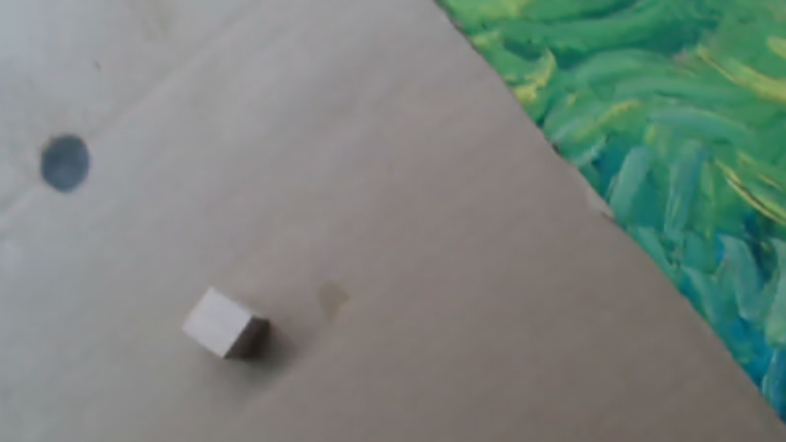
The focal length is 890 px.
### how long is the block at pixel (224, 327) actually, not in the image
1) 29mm
2) 15mm
1

### Give your best guess for how wide the block at pixel (224, 327) is.
1) 9mm
2) 20mm
2

### The block at pixel (224, 327) — depth?
1) 523mm
2) 207mm
3) 831mm
4) 329mm
4

